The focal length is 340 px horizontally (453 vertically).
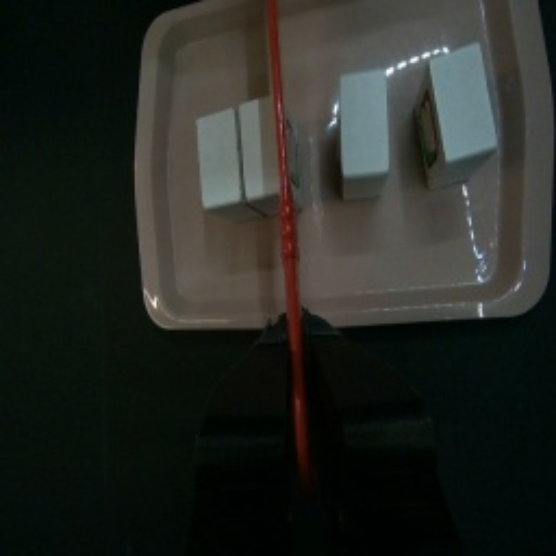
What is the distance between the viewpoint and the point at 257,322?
19.8 cm

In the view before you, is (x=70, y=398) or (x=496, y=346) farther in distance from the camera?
(x=70, y=398)

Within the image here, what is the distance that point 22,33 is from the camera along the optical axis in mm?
260

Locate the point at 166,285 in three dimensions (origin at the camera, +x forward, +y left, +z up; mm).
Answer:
(211, 70, -4)

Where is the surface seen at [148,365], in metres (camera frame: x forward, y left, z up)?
(0.216, 0.083, -0.043)

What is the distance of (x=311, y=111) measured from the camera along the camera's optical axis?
0.671 feet

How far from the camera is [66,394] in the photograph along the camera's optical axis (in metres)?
0.228

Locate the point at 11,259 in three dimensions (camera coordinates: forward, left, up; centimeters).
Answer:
(24.6, 19.5, 0.9)

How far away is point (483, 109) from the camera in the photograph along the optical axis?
0.149m

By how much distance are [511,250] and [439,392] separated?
0.066 m

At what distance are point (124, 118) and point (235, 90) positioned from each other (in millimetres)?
81

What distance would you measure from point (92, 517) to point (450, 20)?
31.4 centimetres

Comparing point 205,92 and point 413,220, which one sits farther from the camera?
point 205,92

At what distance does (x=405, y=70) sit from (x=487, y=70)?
0.043 metres

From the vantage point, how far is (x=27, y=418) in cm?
23.3

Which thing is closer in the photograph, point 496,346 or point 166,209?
point 496,346

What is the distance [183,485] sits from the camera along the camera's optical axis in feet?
0.675

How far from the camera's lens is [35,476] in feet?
0.748

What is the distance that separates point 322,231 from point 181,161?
9.8 cm

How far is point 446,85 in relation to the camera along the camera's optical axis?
154 mm

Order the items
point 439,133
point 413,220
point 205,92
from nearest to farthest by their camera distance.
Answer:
point 439,133 < point 413,220 < point 205,92

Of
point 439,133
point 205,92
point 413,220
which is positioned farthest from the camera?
point 205,92

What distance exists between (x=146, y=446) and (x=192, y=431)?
32mm
